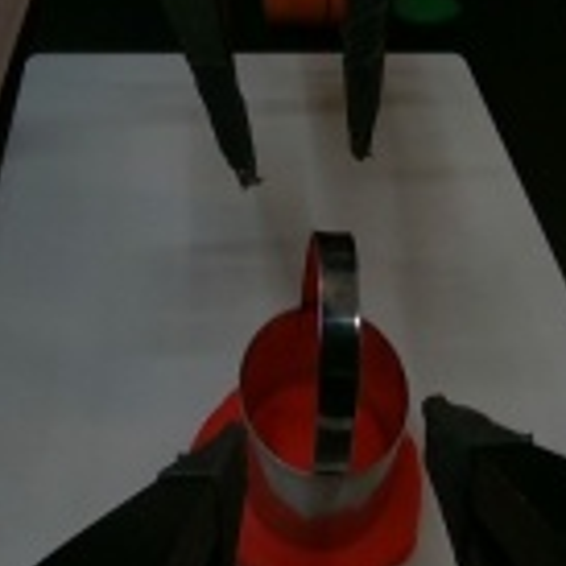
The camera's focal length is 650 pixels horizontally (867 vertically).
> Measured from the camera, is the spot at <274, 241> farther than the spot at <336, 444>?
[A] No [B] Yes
B
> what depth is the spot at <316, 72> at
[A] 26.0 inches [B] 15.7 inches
B
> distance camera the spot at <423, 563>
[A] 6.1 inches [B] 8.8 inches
B
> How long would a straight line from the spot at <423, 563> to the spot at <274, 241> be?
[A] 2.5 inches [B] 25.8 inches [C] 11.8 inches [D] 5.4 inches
D
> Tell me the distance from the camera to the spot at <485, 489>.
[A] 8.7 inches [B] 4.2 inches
B
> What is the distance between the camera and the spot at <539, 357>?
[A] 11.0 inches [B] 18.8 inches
A
